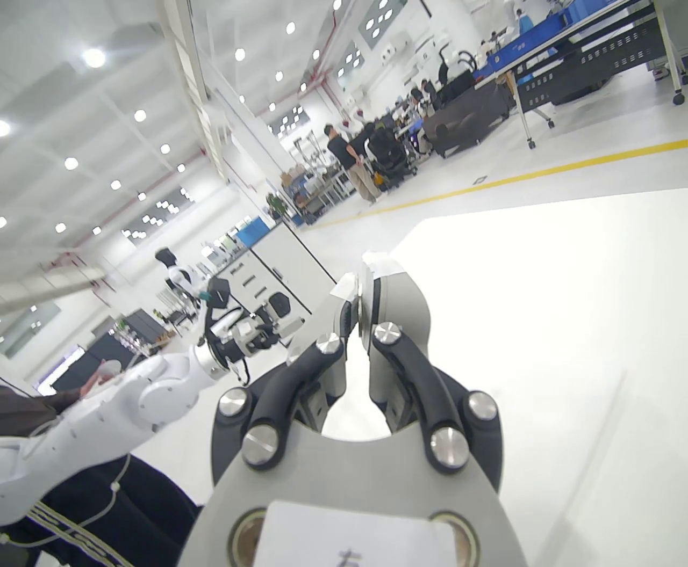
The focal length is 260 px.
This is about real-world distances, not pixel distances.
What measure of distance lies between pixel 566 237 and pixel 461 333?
211 mm

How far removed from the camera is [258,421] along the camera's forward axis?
64mm

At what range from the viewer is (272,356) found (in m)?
2.26

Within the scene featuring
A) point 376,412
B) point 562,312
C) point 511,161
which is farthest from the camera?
point 511,161

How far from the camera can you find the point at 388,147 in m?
3.87

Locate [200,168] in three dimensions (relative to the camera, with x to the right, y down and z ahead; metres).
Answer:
(-3.132, -2.282, 5.509)

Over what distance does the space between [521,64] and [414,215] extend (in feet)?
4.79

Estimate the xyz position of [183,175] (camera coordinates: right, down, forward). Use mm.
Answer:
(-3482, -2105, 5425)

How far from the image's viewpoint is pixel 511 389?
26.1 cm

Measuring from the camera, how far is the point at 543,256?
367 mm

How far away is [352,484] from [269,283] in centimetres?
206.9

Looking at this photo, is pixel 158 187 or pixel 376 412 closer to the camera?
pixel 376 412

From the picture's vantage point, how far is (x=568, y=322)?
27.3 cm

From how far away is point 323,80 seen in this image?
5.73m

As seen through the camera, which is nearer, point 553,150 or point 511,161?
point 553,150

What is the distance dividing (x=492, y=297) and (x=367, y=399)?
238 mm

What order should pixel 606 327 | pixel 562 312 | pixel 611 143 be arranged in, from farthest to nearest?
pixel 611 143 → pixel 562 312 → pixel 606 327

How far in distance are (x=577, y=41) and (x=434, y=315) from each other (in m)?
2.53

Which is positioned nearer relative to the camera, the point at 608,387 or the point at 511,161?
the point at 608,387

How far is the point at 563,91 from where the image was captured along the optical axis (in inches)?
72.49

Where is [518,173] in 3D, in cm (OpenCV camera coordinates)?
(142.9, -80.8, 203.8)

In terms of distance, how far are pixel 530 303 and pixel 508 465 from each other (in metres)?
0.20

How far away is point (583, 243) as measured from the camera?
0.34 m
